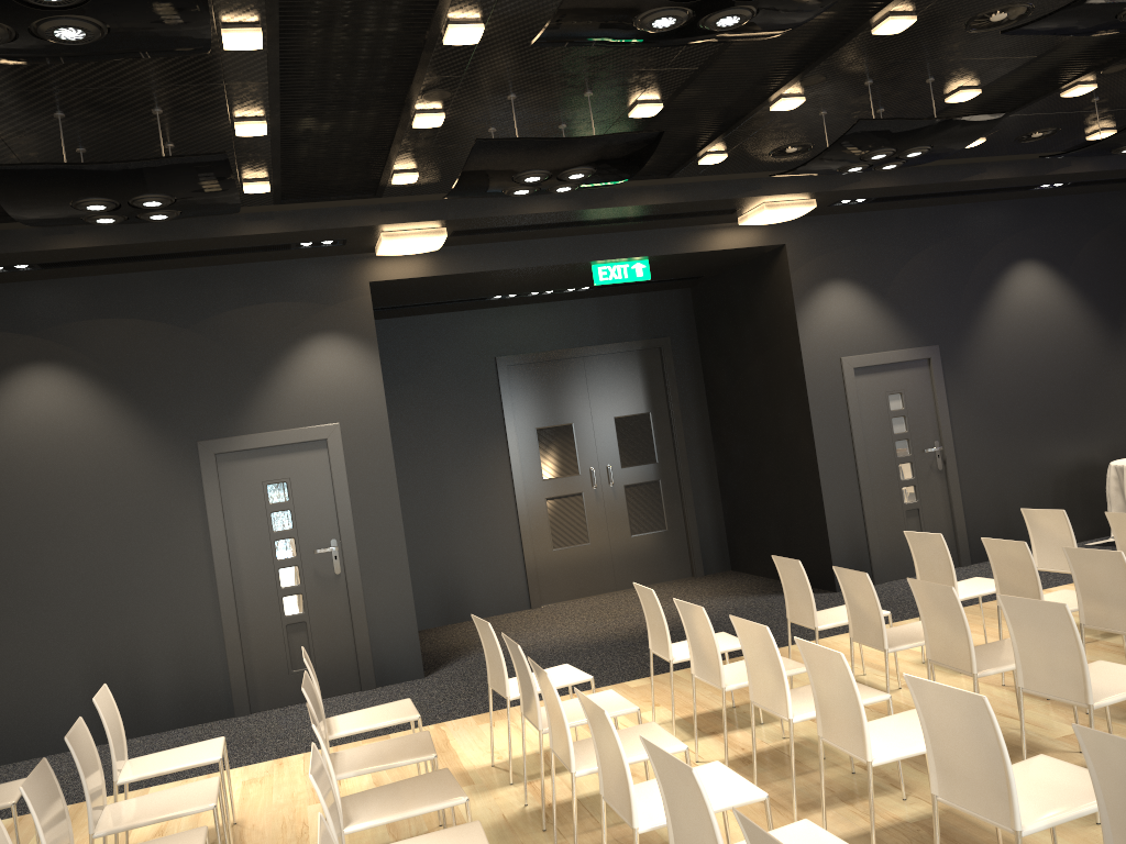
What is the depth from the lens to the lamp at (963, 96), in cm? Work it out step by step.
Edge pixels: (945, 98), (981, 90)
Actual size across the view ≈ 24.8 cm
Apparent size = √((981 - 945)² + (98 - 90)²) = 37 px
Focal length ≈ 980 px
Depth = focal length · actual size / apparent size = 980 · 24.8 / 37 = 656.9 cm
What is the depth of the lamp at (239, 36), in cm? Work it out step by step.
Edge pixels: (221, 39), (263, 37)
Actual size across the view ≈ 17.4 cm
Apparent size = √((263 - 221)² + (39 - 37)²) = 42 px
Depth = focal length · actual size / apparent size = 980 · 17.4 / 42 = 406.0 cm
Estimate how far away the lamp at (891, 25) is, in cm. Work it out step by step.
Edge pixels: (876, 35), (912, 13)
Actual size across the view ≈ 21.6 cm
Apparent size = √((912 - 876)² + (35 - 13)²) = 42 px
Depth = focal length · actual size / apparent size = 980 · 21.6 / 42 = 504.0 cm
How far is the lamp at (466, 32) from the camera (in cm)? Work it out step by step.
Edge pixels: (443, 33), (483, 33)
Actual size across the view ≈ 17.6 cm
Apparent size = 483 - 443 = 40 px
Depth = focal length · actual size / apparent size = 980 · 17.6 / 40 = 431.2 cm
